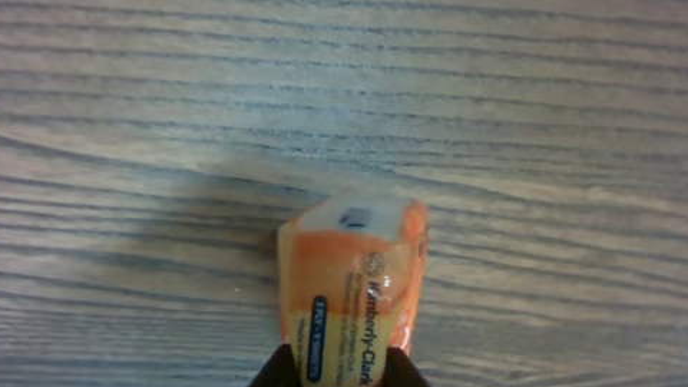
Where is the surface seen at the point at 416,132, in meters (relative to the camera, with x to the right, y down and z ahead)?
(0.026, -0.022, 0.169)

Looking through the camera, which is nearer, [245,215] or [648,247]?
[245,215]

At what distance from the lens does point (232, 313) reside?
0.156 m

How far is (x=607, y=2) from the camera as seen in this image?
18.5cm

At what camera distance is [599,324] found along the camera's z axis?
7.12 inches

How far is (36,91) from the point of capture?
0.147m

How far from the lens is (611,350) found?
0.182 m

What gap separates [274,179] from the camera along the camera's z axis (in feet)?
0.524

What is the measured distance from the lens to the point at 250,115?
0.159 m

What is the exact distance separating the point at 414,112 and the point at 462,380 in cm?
10.0

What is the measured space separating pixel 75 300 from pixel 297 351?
0.341 ft

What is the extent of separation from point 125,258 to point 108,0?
0.084 meters

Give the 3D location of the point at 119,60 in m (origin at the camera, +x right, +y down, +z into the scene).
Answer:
(-0.073, -0.043, 0.151)

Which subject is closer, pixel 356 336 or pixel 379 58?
pixel 356 336

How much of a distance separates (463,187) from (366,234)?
0.103 m

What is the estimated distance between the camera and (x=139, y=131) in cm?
15.2

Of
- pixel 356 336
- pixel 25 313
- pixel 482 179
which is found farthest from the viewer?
pixel 482 179

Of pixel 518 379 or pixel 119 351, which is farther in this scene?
pixel 518 379

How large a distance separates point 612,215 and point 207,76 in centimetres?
16.2

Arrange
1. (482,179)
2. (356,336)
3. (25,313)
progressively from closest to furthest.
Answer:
(356,336), (25,313), (482,179)

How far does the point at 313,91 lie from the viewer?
0.534ft

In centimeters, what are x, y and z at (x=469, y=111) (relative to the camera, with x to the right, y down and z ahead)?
(4.7, -3.1, 17.3)
